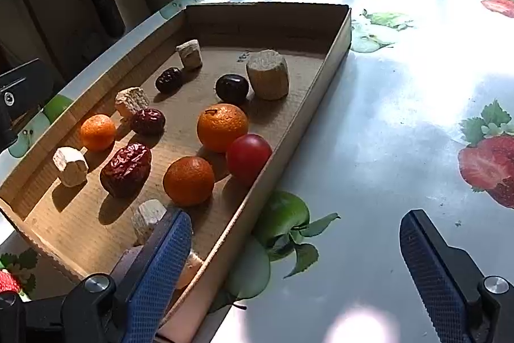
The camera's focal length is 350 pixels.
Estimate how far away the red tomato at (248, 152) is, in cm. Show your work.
Actual span ≈ 2.9 cm
Edges: (233, 175), (260, 136)
Span in the image = √((260 − 233)² + (175 − 136)²) = 47 px
Distance from the camera = focal length × actual span ÷ span in the image = 350 × 2.9 ÷ 47 = 21.6 cm
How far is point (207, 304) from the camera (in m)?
0.156
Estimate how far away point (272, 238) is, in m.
0.190
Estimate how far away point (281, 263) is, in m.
0.177
